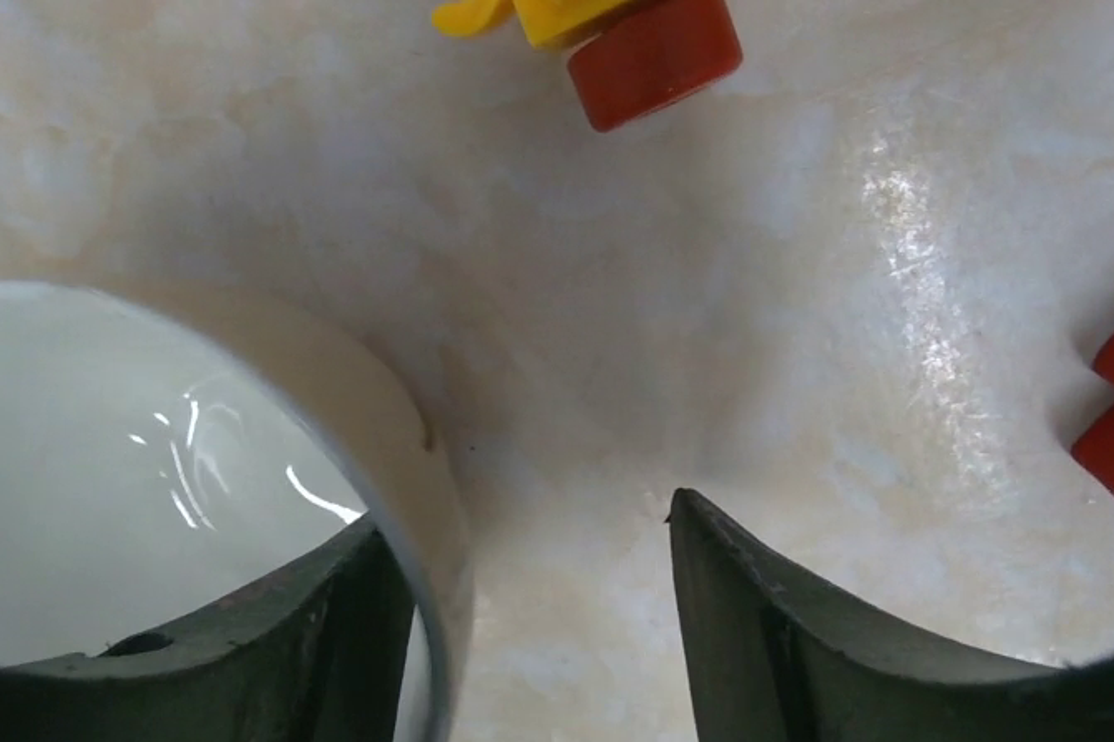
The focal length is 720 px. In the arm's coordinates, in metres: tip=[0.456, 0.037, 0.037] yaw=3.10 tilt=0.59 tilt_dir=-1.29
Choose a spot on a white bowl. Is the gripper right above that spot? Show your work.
White bowl: at (136, 435)
Going straight down, the gripper lands at: (562, 470)
Error right in the picture ~ -0.091 m
Error up in the picture ~ 0.010 m
Picture right, in the arm's axes = (cos(yaw), sin(yaw)) = (cos(3.10), sin(3.10)) = (-0.999, 0.042)
Picture up, in the arm's axes = (-sin(yaw), cos(yaw)) = (-0.042, -0.999)
Move = error right * picture right + error up * picture up = -0.091 * (-0.999, 0.042) + 0.010 * (-0.042, -0.999) = (0.090, -0.014) m
New position = tip + move = (0.456, 0.037) + (0.090, -0.014) = (0.546, 0.023) m
Distance to move = sqrt(0.090**2 + (-0.014)**2) = 0.091 m
Lined up (within 0.02 m)? 0.091 >= 0.02, so no
